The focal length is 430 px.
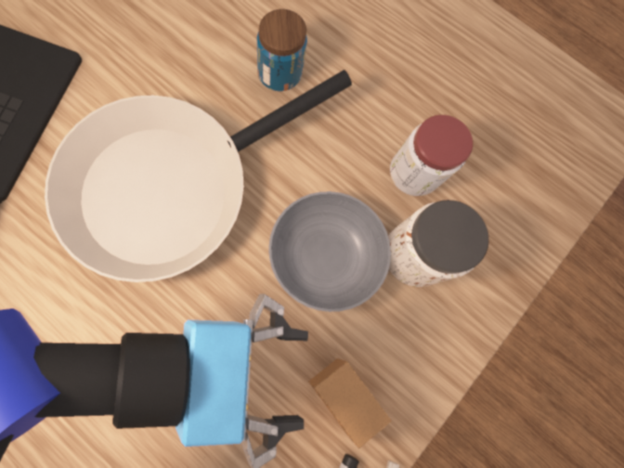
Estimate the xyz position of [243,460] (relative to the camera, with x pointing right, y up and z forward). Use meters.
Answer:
(-0.080, -0.263, 0.498)

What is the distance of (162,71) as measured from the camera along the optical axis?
0.597 m

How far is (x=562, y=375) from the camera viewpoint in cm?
151.6

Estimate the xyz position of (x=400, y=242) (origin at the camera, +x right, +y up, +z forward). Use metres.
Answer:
(0.100, -0.010, 0.501)

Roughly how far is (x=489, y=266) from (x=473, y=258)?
0.456 ft

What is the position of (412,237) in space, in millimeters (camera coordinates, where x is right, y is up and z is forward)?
(106, -3, 472)

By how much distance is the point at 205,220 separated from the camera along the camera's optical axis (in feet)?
1.811

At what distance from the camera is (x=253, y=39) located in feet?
2.048

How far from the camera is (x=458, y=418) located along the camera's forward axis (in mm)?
1445

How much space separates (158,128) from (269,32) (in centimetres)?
19.3

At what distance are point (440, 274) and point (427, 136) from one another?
0.511ft

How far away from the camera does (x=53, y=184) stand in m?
0.505

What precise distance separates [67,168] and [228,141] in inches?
8.16

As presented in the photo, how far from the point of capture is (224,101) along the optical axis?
597 mm

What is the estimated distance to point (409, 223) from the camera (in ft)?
1.593

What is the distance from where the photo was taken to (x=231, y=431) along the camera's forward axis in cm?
29.5
